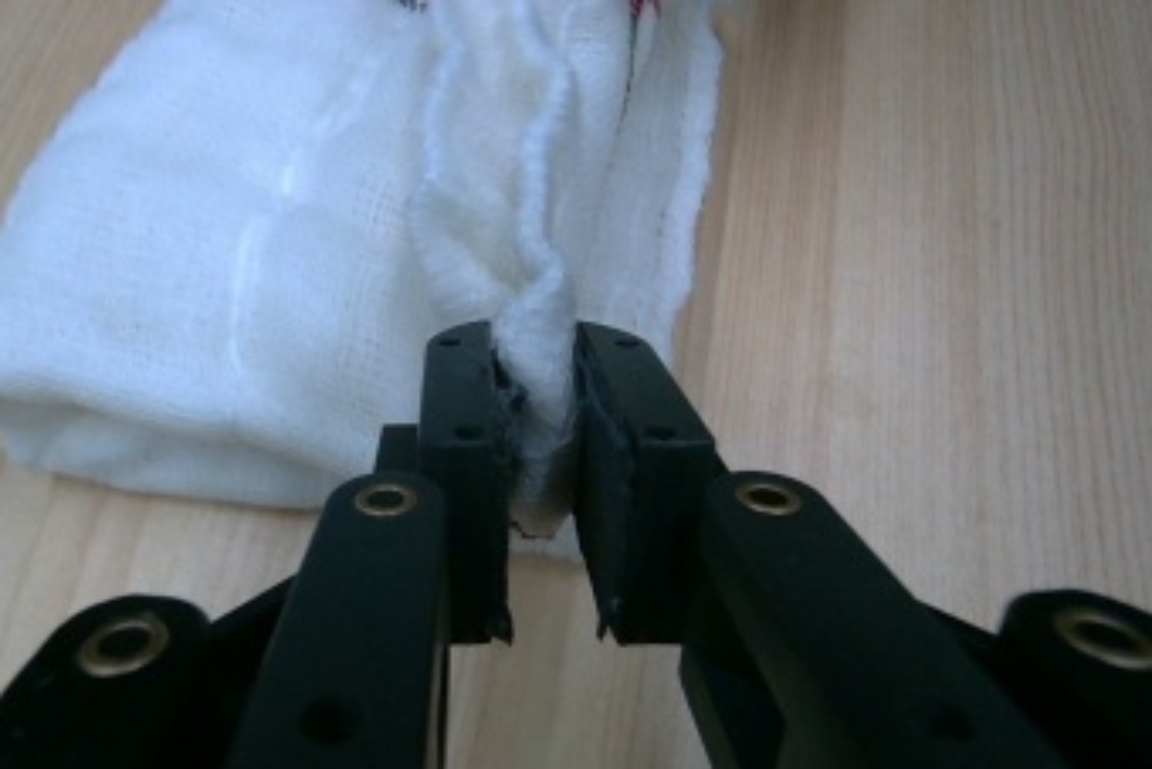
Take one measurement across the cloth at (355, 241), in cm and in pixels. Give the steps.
Physical size ≈ 12.4 cm
Opposite edges: (8, 210), (690, 272)
Size in pixels = sqrt((690 - 8)^2 + (272 - 210)^2) = 685 px
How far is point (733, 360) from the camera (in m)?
0.144
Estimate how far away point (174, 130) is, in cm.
12.5
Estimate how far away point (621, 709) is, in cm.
12.1
